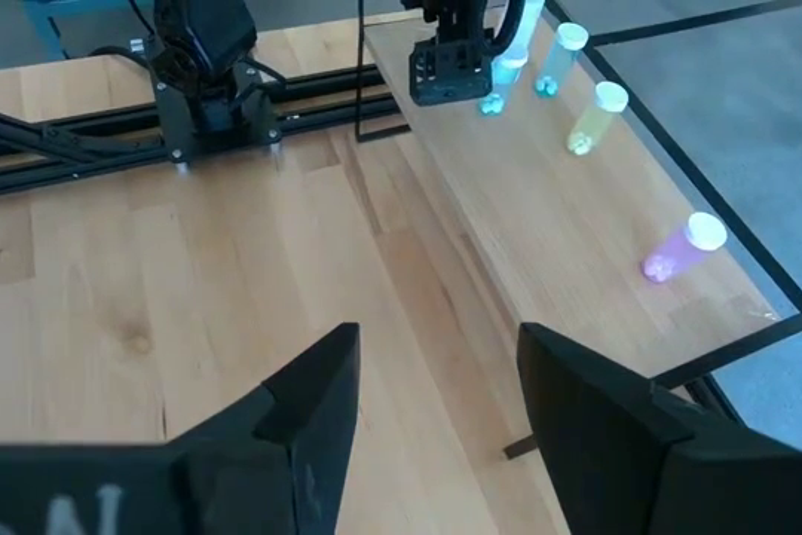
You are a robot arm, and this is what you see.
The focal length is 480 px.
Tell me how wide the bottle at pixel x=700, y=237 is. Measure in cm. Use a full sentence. The physical width of the bottle at pixel x=700, y=237 comes out to 2.5 centimetres.
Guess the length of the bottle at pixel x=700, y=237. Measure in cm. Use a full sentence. In real life, the bottle at pixel x=700, y=237 is about 6.3 centimetres long.
